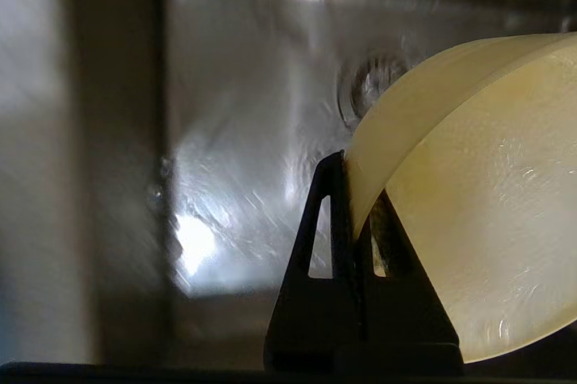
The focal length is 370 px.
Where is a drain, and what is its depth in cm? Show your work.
Pixel: (369, 75)
Endpoints: (338, 110), (390, 52)
Apparent size = sqrt((390 - 338)^2 + (110 - 52)^2) = 78 px
Actual size ≈ 8.7 cm
Depth = focal length * actual size / apparent size = 370 * 8.7 / 78 = 41.3 cm
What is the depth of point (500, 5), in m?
0.43
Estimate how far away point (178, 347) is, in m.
0.41
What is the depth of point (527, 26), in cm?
44.0
